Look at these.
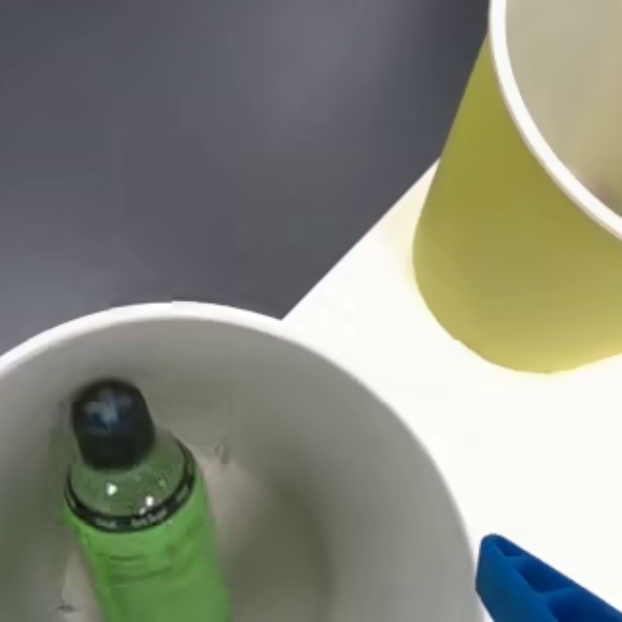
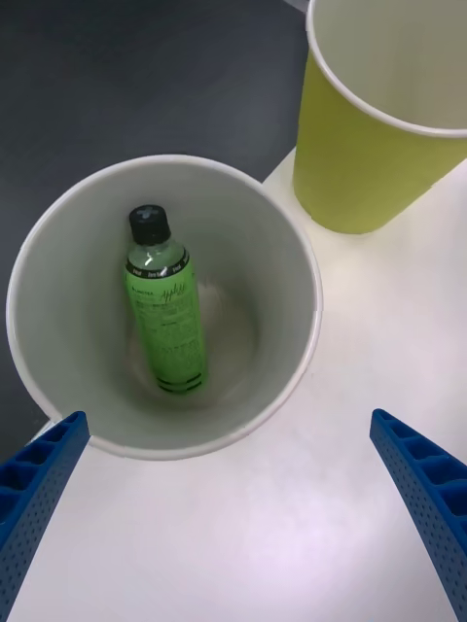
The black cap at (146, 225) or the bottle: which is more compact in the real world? The black cap
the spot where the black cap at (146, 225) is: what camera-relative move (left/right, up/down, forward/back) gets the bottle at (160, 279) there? Left by 0.8 cm, then up by 4.1 cm, then back by 1.7 cm
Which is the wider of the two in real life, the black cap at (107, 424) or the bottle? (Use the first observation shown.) The bottle
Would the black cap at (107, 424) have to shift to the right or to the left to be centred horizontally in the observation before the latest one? Right
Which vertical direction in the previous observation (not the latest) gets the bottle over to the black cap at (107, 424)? Up
